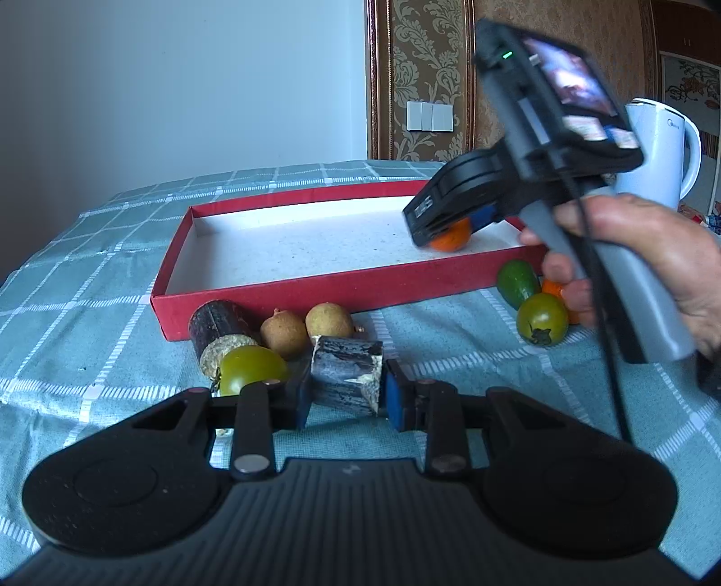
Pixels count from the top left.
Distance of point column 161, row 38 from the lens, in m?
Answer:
0.564
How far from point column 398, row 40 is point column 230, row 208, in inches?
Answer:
29.9
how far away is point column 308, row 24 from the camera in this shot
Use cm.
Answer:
69.0
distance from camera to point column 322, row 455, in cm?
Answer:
12.6
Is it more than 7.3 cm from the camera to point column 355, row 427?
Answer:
Yes.
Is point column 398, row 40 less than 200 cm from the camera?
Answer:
Yes.
